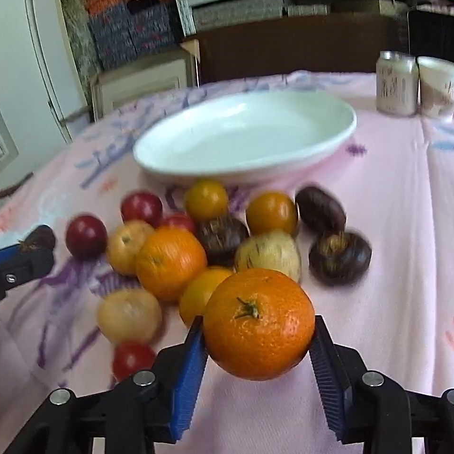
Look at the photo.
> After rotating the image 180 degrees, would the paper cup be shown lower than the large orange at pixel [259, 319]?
yes
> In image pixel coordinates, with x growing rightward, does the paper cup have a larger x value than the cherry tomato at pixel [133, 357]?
yes
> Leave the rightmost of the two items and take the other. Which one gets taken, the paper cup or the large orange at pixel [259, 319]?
the large orange
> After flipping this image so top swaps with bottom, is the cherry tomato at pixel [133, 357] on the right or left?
left
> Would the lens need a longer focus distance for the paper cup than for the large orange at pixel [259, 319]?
yes
